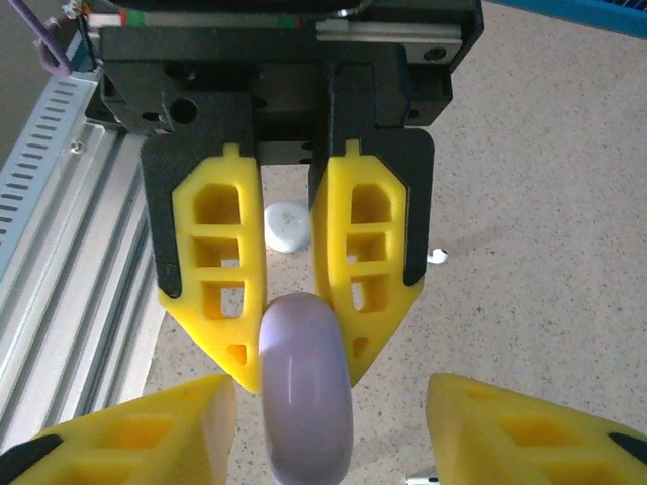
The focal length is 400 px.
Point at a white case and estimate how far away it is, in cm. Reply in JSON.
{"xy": [285, 227], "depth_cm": 35.5}
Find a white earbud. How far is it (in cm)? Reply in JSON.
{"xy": [437, 256], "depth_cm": 37.8}
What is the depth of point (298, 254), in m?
0.366
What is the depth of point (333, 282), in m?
0.101
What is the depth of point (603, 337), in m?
0.383
